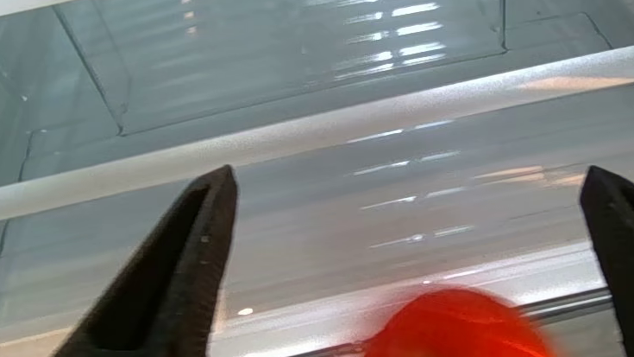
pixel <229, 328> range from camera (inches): 11
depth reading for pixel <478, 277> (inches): 11
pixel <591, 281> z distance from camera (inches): 11
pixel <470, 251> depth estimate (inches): 11
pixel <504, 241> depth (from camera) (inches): 11
